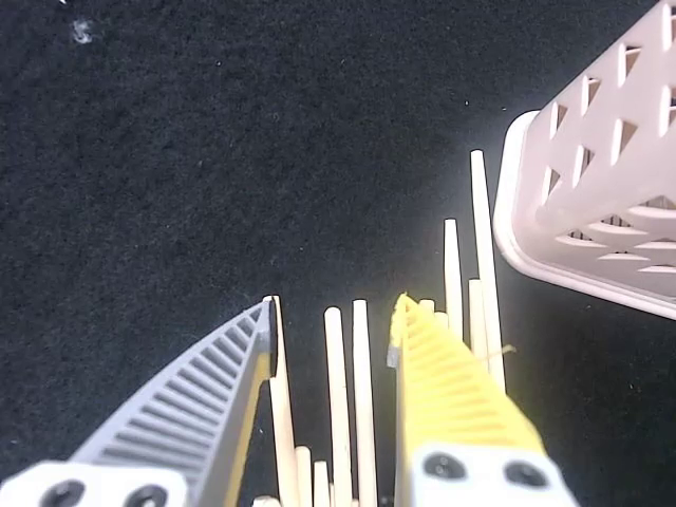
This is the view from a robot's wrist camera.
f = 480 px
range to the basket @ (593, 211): 5.5 inches.
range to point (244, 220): 6.6 inches.
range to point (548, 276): 7.0 inches.
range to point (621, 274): 6.5 inches.
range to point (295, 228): 6.8 inches.
